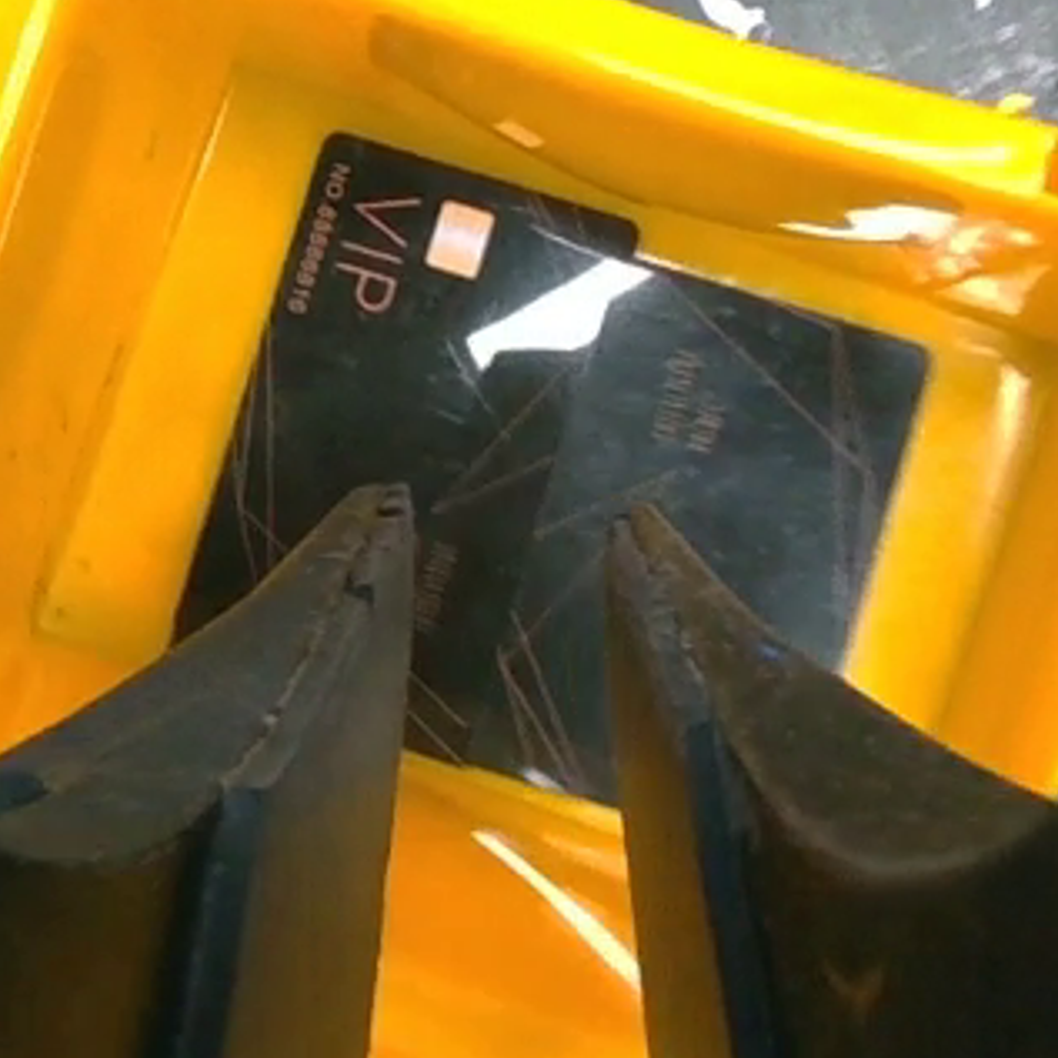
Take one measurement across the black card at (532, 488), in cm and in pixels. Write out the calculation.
Real span ≈ 10.3 cm
Edges: (249, 401), (861, 590)
Span in pixels = √((861 − 249)² + (590 − 401)²) = 641 px
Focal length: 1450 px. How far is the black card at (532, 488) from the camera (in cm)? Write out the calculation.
Distance = focal length × real span ÷ span in pixels = 1450 × 10.3 ÷ 641 = 23.3 cm
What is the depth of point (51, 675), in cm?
23.3
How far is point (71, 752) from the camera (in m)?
0.081
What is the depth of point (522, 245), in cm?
23.3
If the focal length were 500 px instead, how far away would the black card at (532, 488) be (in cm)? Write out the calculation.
Distance = focal length × real span ÷ span in pixels = 500 × 10.3 ÷ 641 = 8.0 cm
